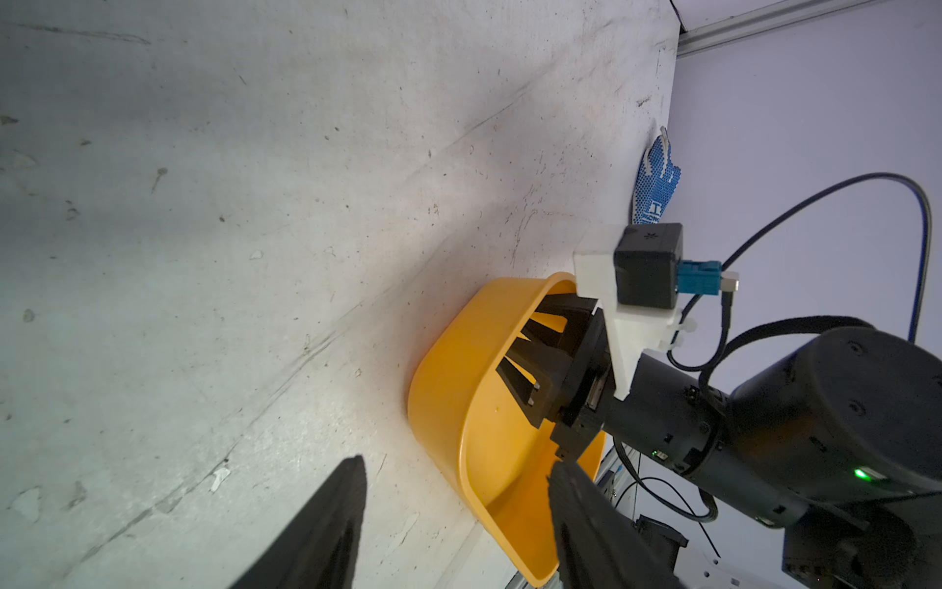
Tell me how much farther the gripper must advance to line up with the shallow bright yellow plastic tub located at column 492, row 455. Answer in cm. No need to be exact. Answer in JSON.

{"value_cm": 15}

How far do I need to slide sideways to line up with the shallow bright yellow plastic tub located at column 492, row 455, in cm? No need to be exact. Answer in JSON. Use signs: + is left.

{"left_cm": -3}

